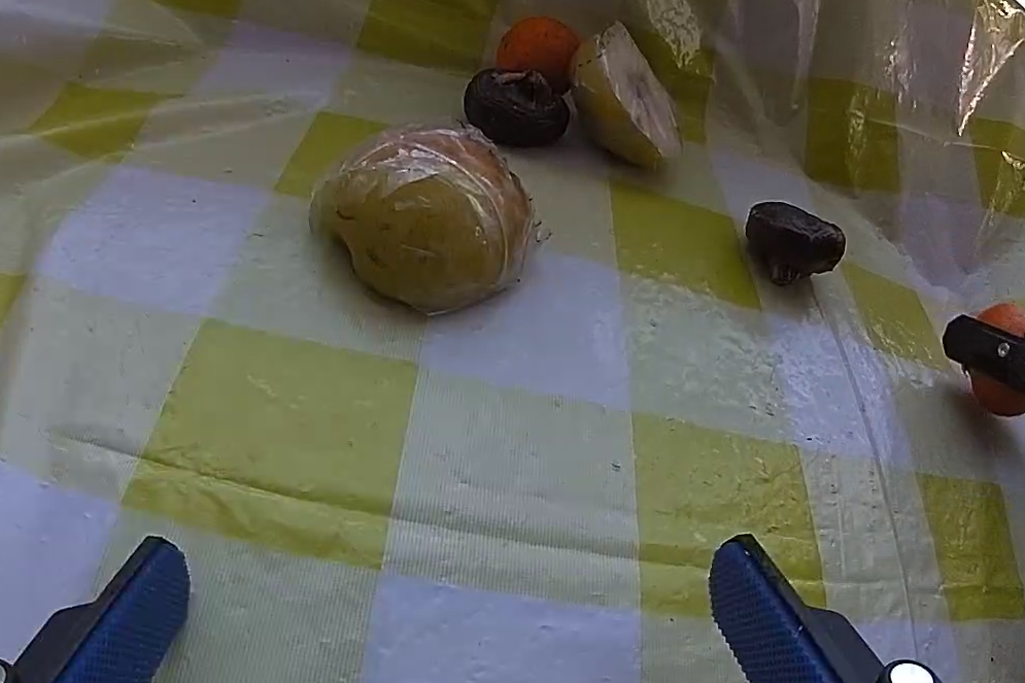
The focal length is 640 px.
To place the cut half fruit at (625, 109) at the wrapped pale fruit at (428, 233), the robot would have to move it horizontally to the left in the image.
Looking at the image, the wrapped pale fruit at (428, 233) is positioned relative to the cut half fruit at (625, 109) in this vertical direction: down.
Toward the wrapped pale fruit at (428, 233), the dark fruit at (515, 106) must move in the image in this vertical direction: down.
